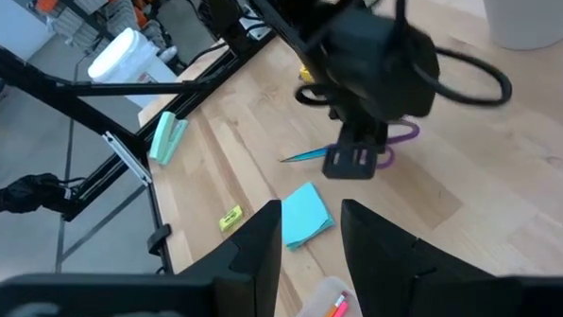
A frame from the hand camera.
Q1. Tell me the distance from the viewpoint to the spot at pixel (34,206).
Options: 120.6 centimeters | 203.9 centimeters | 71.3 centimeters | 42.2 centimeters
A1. 71.3 centimeters

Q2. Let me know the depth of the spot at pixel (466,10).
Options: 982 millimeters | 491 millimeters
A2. 491 millimeters

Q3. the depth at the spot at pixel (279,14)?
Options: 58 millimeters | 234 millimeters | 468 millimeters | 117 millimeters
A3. 234 millimeters

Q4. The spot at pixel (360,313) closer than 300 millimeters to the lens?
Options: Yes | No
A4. No

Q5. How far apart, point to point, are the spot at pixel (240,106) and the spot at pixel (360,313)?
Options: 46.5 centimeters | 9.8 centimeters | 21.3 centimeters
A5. 46.5 centimeters

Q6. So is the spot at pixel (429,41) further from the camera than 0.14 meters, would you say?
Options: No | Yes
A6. Yes

